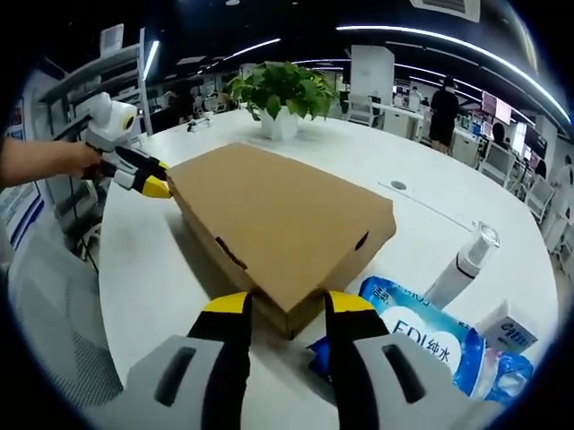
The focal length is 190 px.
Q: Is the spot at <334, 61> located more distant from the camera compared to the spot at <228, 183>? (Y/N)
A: Y.
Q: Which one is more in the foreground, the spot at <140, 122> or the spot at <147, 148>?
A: The spot at <147, 148>.
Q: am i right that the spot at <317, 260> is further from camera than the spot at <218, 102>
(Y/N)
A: N.
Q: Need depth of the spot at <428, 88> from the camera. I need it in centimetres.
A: 345 centimetres.
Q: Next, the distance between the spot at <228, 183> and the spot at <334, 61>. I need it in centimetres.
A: 648 centimetres.
